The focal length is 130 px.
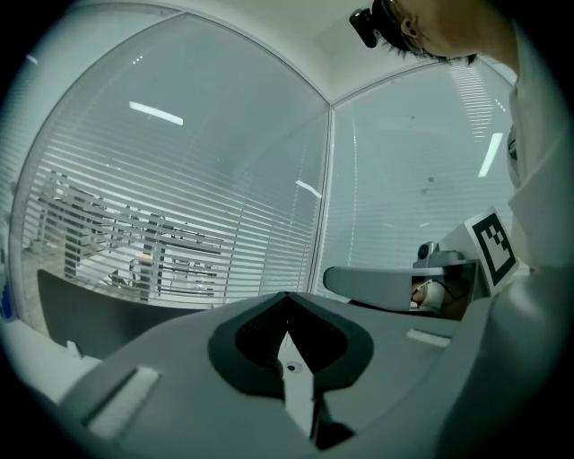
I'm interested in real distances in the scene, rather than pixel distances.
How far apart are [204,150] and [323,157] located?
2.081ft

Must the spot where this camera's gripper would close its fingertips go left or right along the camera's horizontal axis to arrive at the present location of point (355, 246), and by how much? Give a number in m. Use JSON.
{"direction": "right", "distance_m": 0.288}

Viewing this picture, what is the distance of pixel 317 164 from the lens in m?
0.706

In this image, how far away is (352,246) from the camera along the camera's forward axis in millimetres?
559

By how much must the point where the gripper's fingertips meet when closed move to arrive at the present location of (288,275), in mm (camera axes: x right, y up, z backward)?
(-3, -162, -464)

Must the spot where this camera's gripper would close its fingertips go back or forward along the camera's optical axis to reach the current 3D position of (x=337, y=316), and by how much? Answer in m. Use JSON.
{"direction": "back", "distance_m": 0.048}

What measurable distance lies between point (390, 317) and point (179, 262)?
44.7 cm

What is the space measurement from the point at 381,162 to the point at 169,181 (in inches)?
32.16

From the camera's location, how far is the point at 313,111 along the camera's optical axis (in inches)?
27.75

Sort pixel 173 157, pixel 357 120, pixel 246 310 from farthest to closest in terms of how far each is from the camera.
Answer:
pixel 357 120, pixel 173 157, pixel 246 310

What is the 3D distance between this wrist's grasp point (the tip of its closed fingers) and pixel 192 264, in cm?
36.9

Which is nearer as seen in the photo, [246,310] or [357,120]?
[246,310]

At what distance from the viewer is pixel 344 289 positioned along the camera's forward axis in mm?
104

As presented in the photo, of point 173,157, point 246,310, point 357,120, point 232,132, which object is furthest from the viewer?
point 357,120

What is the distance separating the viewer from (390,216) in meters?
0.460

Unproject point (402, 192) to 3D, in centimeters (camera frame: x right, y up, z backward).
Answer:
(45.8, 13.7, -43.6)

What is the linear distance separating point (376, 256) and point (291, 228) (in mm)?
367

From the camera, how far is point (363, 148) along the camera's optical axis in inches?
23.76

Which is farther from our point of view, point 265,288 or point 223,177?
point 265,288

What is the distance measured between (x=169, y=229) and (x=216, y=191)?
0.176 m

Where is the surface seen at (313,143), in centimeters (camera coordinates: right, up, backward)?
(14.8, 46.9, -68.9)

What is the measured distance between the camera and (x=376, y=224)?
498 mm

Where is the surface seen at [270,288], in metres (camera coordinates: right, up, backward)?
(-0.067, -0.248, -0.514)

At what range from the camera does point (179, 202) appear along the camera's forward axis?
1.048ft

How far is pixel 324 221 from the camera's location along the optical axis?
0.690 meters

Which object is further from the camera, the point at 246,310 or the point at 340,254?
the point at 340,254

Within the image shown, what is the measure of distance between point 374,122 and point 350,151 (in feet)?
0.751
